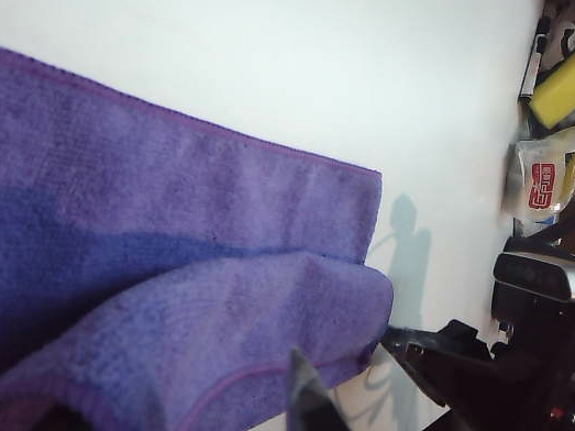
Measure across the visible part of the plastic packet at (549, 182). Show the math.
True span ≈ 11.5 cm
Edge pixels: (549, 136), (549, 217)
Span in pixels = 217 − 136 = 81 px
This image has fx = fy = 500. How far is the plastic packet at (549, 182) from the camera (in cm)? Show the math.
Distance from the camera = focal length × true span ÷ span in pixels = 500 × 11.5 ÷ 81 = 71.0 cm
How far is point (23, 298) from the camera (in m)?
0.155
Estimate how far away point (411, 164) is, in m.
0.417
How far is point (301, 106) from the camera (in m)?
0.267
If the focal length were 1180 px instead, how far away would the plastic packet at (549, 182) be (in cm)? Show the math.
Distance from the camera = focal length × true span ÷ span in pixels = 1180 × 11.5 ÷ 81 = 167.5 cm
